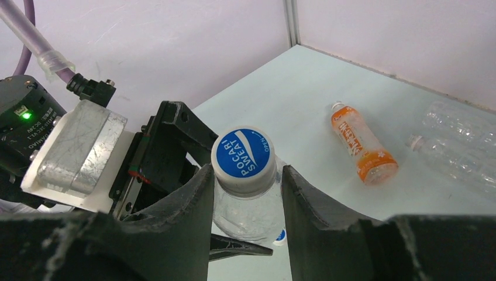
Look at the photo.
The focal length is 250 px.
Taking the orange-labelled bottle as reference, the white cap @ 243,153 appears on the left side in the photo.
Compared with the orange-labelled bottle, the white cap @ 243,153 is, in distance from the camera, closer.
